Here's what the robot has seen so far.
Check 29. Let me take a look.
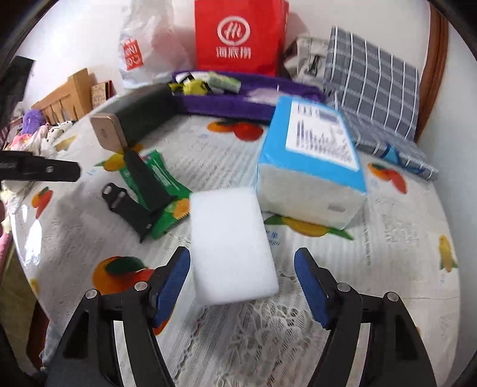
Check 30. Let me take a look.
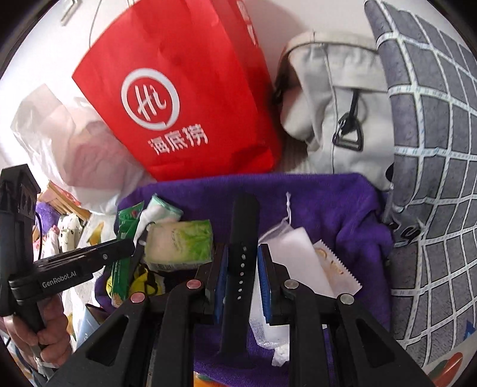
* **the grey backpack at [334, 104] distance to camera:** 15 centimeters
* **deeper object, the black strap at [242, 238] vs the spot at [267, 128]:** the spot at [267, 128]
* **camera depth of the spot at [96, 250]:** 12 centimeters
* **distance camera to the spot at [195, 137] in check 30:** 21 centimeters
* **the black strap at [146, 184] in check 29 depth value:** 16 centimeters
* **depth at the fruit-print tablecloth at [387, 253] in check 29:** 14 centimeters
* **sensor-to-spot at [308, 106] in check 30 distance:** 16 centimeters
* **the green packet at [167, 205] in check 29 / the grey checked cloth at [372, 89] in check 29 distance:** 44 centimeters
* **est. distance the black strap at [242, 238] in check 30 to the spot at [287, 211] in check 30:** 9 centimeters
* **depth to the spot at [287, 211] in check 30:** 20 centimeters
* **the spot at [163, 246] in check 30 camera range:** 18 centimeters
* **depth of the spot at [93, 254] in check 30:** 11 centimeters
